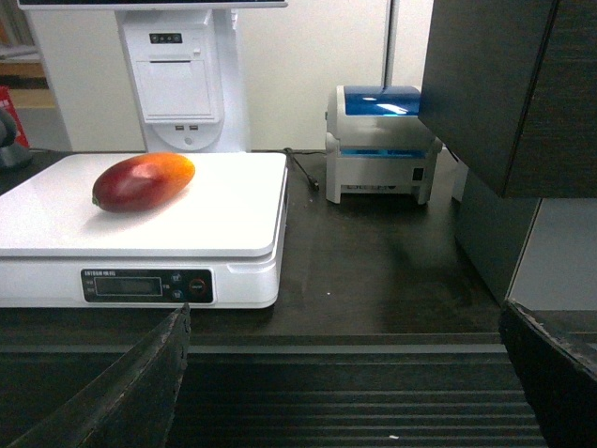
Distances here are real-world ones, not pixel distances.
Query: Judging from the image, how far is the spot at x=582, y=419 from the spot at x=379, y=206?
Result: About 22.9 in
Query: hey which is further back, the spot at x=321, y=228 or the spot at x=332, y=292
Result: The spot at x=321, y=228
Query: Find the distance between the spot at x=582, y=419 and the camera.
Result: About 2.8 in
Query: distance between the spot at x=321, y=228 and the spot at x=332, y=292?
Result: About 6.0 in
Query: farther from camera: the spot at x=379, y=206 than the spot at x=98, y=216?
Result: Yep
